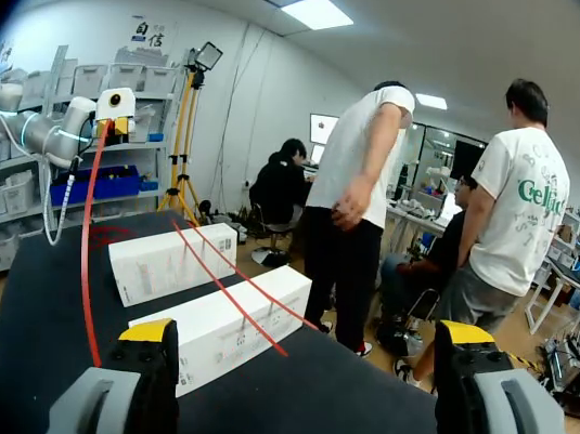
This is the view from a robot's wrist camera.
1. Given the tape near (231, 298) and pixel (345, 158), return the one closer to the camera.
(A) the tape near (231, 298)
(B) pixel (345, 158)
A
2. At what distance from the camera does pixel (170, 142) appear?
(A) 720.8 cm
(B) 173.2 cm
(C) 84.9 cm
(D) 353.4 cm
B
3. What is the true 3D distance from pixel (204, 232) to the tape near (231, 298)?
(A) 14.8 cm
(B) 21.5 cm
B
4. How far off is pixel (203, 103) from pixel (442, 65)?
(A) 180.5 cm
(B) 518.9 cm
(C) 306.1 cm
C
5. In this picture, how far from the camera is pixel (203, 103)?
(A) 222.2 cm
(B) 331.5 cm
A
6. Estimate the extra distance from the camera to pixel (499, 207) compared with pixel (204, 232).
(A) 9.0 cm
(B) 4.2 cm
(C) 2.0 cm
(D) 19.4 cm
A
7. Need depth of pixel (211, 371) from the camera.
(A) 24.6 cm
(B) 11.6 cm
A
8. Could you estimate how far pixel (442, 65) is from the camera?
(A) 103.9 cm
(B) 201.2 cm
B
